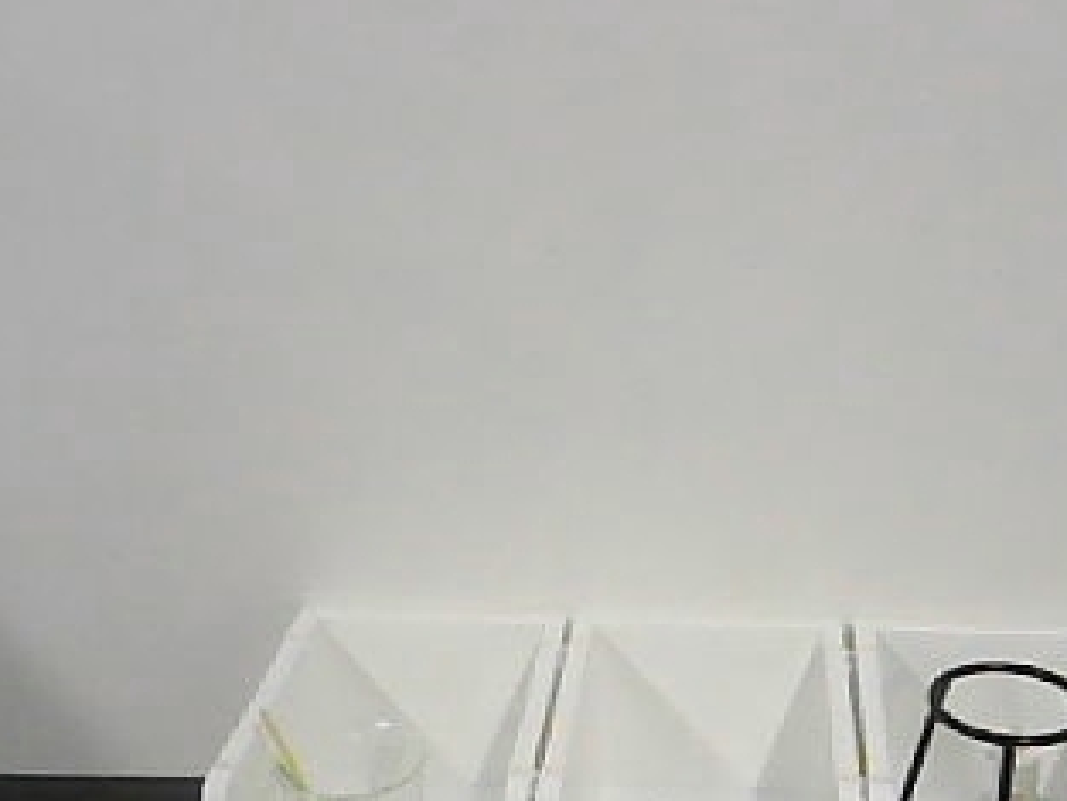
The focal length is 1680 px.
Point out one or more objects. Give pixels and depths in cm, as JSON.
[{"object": "black metal tripod stand", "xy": [1051, 731], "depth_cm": 95.1}]
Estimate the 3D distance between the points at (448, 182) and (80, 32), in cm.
19.7
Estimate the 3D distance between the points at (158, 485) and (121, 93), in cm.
20.9
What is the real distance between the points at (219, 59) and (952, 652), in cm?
49.8
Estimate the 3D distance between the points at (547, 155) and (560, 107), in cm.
2.5
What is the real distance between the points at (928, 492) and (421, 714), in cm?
31.7
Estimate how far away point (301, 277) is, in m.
0.89
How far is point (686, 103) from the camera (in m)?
0.84
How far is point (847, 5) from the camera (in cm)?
82.0
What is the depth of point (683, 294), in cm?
88.3
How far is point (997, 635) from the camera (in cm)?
94.1
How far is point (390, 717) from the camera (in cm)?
97.4
